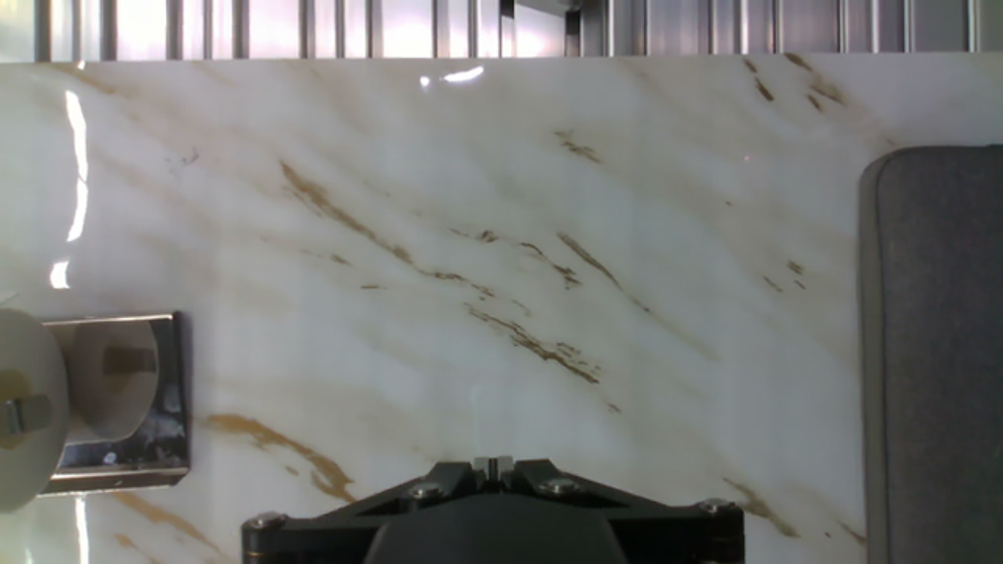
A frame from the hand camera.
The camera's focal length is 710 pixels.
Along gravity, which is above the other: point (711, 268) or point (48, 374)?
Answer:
point (48, 374)
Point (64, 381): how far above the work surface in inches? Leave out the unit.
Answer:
0.6
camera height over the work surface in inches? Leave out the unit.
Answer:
16.8
